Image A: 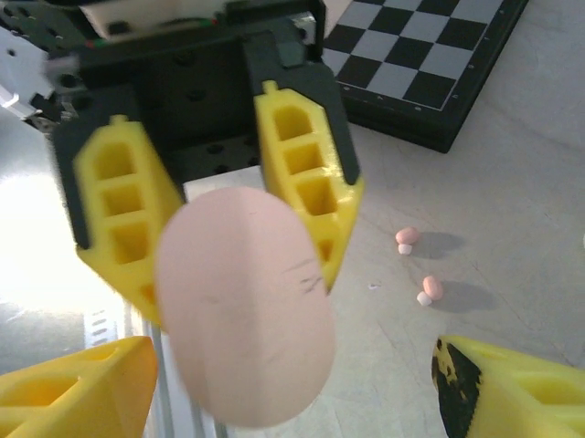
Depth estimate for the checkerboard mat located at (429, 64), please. It's 369 mm away.
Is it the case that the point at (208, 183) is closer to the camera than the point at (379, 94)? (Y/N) N
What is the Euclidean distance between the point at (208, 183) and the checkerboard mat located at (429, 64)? ~277 mm
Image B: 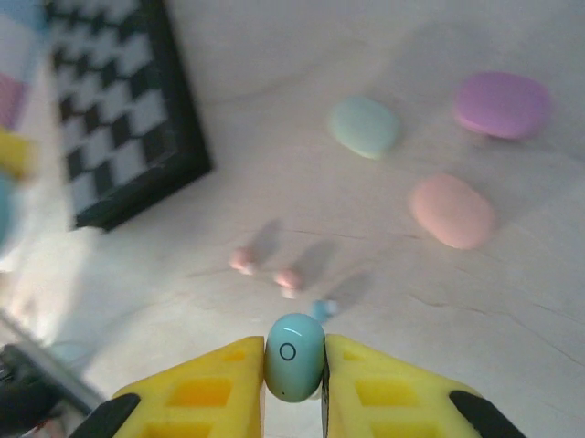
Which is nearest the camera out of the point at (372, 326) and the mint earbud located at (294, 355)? The mint earbud located at (294, 355) is nearer the lens.
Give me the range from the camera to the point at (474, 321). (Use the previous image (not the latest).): Roughly 302 mm from the viewpoint.
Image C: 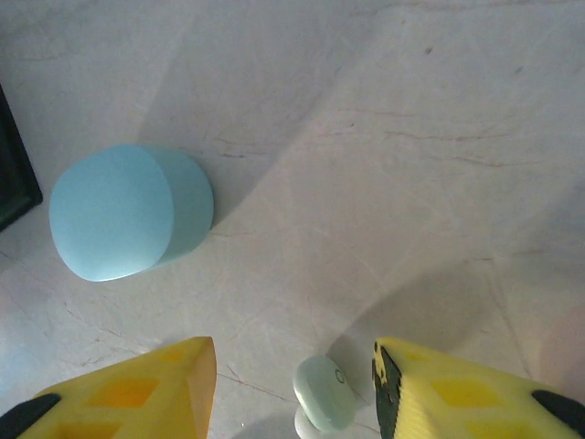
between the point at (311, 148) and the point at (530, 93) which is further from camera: The point at (311, 148), I'd say.
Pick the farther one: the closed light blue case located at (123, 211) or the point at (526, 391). The closed light blue case located at (123, 211) lies farther out.
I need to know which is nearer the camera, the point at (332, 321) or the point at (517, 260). The point at (517, 260), by the look of it.
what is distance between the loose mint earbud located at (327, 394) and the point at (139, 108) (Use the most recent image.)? Looks like 117 mm.
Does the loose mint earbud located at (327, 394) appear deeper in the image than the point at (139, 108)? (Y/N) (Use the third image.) N
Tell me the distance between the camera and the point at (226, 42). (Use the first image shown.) I'd estimate 113 mm.
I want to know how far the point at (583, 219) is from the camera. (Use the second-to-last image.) It's about 238 mm away.
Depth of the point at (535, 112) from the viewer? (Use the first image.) That's 362 mm.
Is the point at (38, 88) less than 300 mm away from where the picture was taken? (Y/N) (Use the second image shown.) N
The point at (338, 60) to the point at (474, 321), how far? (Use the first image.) Estimated: 302 mm.
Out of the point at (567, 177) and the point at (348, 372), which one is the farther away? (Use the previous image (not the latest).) The point at (567, 177), it's more distant.
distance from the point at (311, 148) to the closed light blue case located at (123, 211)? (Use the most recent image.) Somewhere around 60 mm.
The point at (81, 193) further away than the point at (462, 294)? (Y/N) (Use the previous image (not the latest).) Y
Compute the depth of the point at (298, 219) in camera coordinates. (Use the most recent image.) The camera is 111 mm from the point at (298, 219).
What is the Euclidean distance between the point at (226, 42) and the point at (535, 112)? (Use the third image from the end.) I get 372 mm.
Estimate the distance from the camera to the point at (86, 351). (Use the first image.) 81 mm from the camera.
